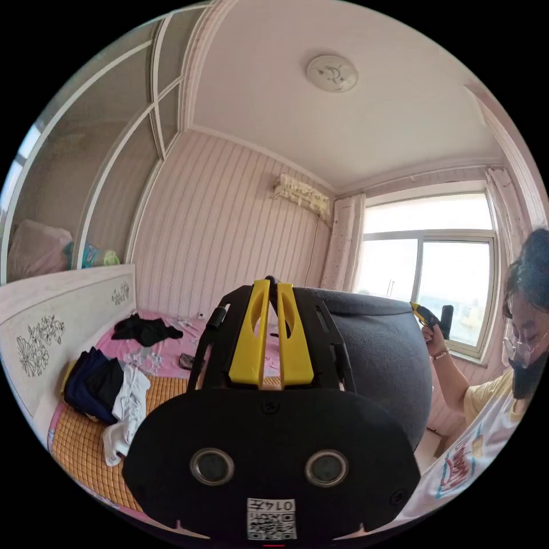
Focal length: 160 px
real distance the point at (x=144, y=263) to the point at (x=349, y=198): 3.13 metres
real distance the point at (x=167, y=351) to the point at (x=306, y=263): 2.11 metres
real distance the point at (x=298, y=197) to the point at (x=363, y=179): 1.23 metres
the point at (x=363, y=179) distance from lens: 2.15 metres
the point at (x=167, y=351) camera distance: 0.96 metres
